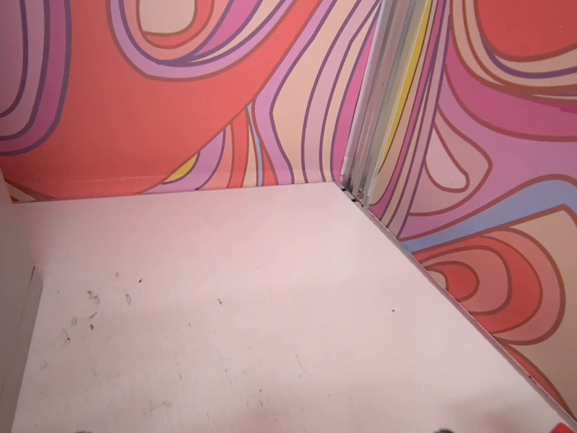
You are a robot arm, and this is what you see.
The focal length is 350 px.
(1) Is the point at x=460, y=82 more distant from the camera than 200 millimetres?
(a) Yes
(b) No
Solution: a
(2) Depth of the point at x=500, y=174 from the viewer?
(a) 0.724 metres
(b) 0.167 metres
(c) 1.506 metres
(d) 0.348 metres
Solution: d
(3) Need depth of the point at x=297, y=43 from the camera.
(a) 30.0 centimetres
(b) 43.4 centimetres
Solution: b
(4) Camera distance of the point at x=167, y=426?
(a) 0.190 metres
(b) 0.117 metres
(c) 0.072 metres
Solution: a
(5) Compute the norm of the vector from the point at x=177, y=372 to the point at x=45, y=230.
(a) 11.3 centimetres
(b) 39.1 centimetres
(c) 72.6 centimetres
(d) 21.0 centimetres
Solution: d
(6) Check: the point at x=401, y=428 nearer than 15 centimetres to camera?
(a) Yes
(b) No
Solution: b
